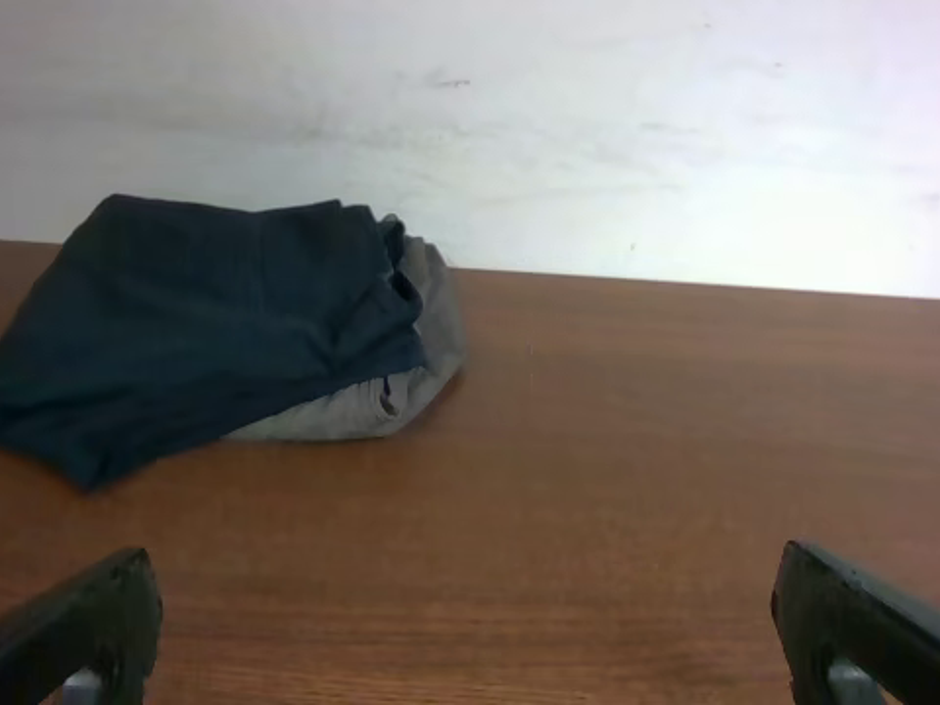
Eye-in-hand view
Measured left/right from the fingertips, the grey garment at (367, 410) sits 6.0 centimeters left.
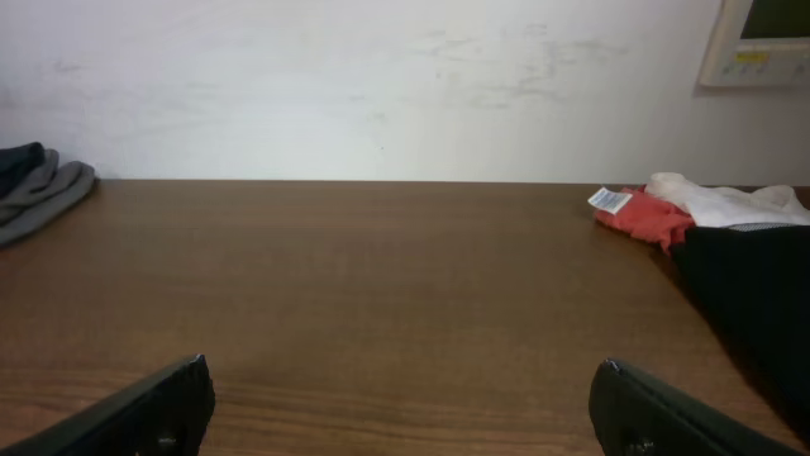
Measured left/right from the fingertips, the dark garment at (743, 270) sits 30.8 centimeters right.
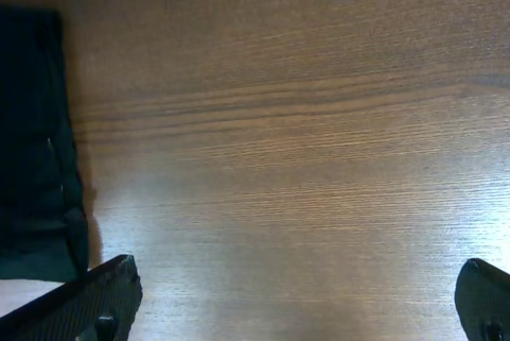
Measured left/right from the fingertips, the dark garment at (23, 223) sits 30.5 centimeters left.
